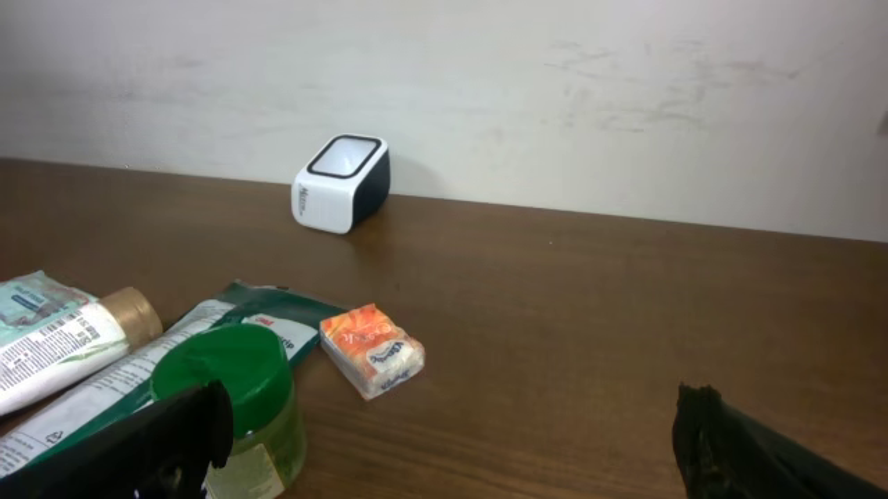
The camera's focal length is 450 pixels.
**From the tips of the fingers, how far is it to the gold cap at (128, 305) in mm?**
The gap is 349 mm.

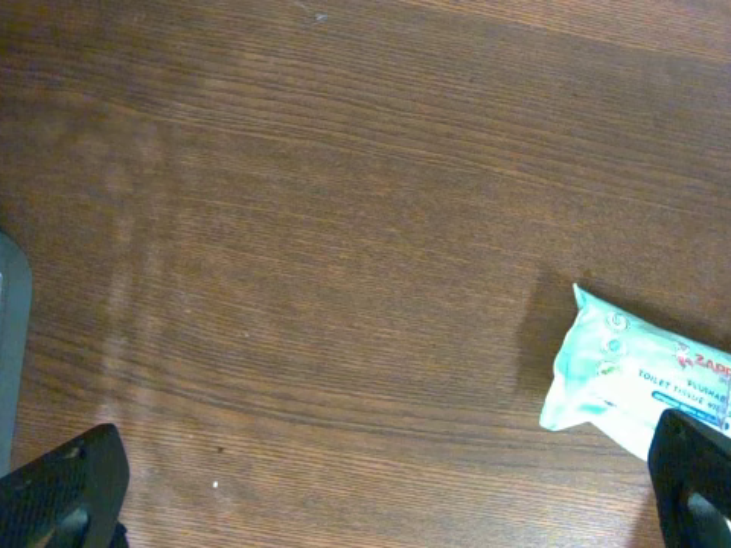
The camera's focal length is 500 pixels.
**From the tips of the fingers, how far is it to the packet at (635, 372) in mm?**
The gap is 221 mm.

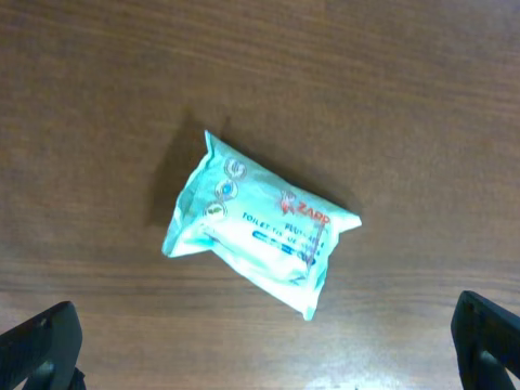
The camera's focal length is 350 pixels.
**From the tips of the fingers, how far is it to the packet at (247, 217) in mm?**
The gap is 125 mm.

